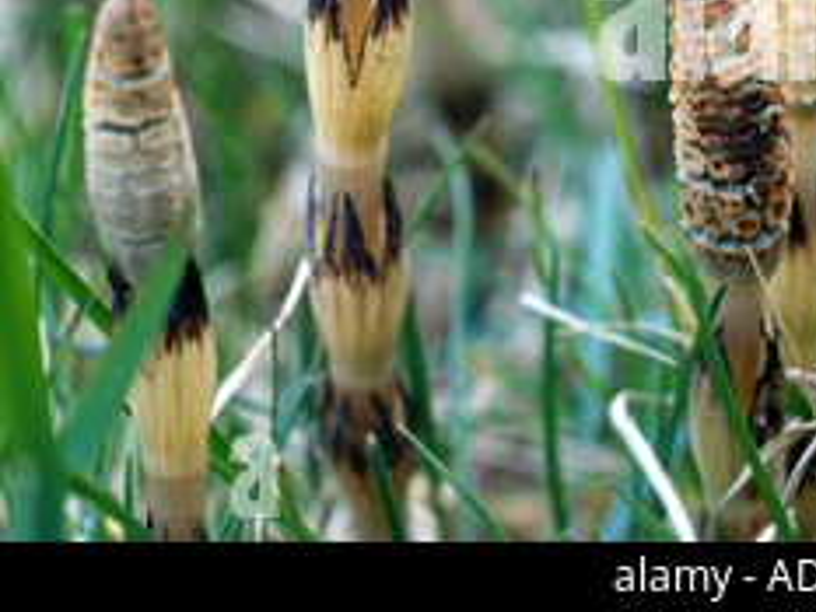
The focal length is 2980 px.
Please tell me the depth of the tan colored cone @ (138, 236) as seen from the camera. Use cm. 37 centimetres
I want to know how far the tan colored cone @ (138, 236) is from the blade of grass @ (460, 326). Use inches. 4 inches
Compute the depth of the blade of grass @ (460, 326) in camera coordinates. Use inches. 18 inches
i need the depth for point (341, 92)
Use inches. 15 inches
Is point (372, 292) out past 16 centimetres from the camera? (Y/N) Y
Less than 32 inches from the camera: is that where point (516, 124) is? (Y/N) Y
